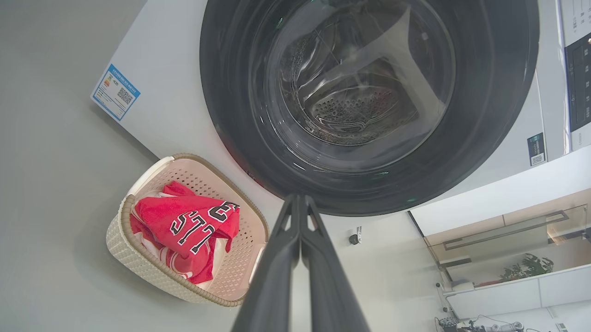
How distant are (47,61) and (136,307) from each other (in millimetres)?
508

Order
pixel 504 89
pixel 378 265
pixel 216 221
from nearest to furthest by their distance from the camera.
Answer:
1. pixel 504 89
2. pixel 216 221
3. pixel 378 265

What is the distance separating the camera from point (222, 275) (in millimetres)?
488

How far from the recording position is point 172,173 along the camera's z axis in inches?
17.91

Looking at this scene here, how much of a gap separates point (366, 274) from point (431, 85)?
1.165 meters

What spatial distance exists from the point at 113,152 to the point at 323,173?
1.413ft

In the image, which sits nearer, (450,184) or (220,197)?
(450,184)

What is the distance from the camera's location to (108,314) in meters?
0.344

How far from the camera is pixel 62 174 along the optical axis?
14.67 inches

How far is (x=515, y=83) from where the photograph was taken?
0.918 ft

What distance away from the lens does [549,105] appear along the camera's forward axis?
31.3cm

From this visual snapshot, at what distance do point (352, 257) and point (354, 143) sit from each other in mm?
932

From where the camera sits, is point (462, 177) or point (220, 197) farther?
point (220, 197)

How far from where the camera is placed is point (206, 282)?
46.9 centimetres

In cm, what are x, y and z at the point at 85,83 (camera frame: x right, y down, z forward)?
(-45.2, -17.1, 46.8)

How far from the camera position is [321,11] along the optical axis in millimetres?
324

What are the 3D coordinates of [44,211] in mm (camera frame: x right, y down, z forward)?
(-392, 76, 334)

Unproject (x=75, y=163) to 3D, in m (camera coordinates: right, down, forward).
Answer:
(-0.398, 0.002, 0.396)

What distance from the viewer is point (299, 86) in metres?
0.417

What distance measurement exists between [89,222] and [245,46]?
393 mm

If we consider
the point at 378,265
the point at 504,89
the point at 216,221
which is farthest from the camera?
the point at 378,265

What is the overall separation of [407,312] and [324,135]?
1.650 m

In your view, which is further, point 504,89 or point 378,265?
point 378,265
